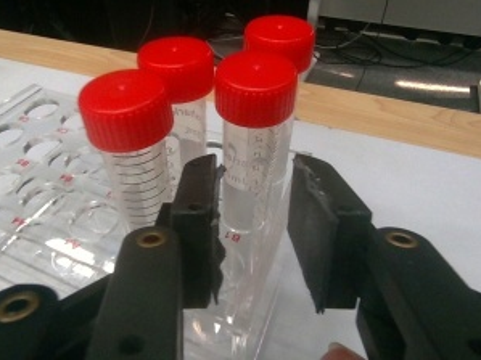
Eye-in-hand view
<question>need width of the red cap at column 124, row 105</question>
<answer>2.0 cm</answer>
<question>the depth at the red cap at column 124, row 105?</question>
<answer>7.5 cm</answer>
